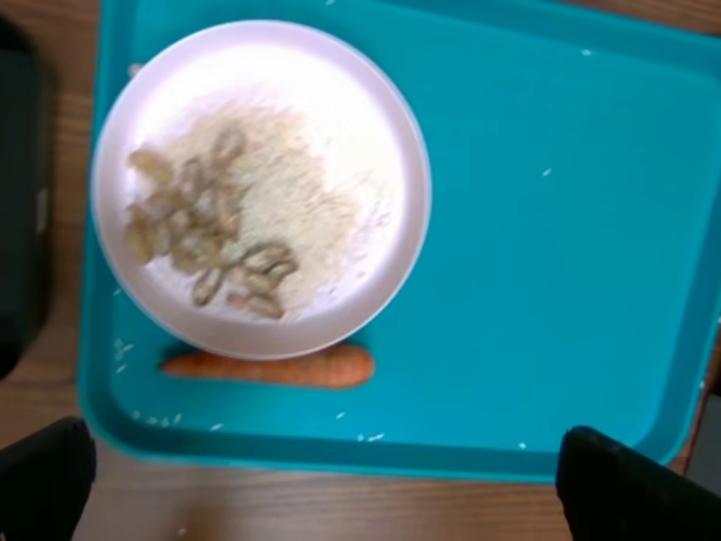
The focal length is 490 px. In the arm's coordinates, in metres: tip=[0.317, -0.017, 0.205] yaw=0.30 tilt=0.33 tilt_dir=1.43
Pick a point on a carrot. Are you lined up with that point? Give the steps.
Carrot: pixel (337, 367)
Spot straight below the gripper: (277, 276)
Error right in the picture ≈ 0.036 m
Error up in the picture ≈ -0.054 m
Picture right, in the arm's axes = (cos(yaw), sin(yaw)) = (cos(0.30), sin(0.30)) = (0.955, 0.296)
Picture up, in the arm's axes = (-sin(yaw), cos(yaw)) = (-0.296, 0.955)
Move = error right · picture right + error up · picture up = 0.036 · (0.955, 0.296) + (-0.054) · (-0.296, 0.955) = (0.050, -0.041) m
Target = tip + move = (0.317, -0.017) + (0.050, -0.041) = (0.367, -0.058) m
Length of the move = √(0.050² + (-0.041)²) = 0.065 m
Lined up (within 0.02 m)? 0.065 ≥ 0.02, so no
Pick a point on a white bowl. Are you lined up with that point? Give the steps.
White bowl: pixel (281, 53)
Spot straight below the gripper: (277, 276)
Error right in the picture ≈ 0.003 m
Error up in the picture ≈ 0.125 m
Picture right, in the arm's axes = (cos(yaw), sin(yaw)) = (cos(0.30), sin(0.30)) = (0.955, 0.296)
Picture up, in the arm's axes = (-sin(yaw), cos(yaw)) = (-0.296, 0.955)
Move = error right · picture right + error up · picture up = 0.003 · (0.955, 0.296) + 0.125 · (-0.296, 0.955) = (-0.034, 0.120) m
Target = tip + move = (0.317, -0.017) + (-0.034, 0.120) = (0.283, 0.103) m
Length of the move = √((-0.034)² + 0.120²) = 0.125 m
Lined up (within 0.02 m)? 0.125 ≥ 0.02, so no
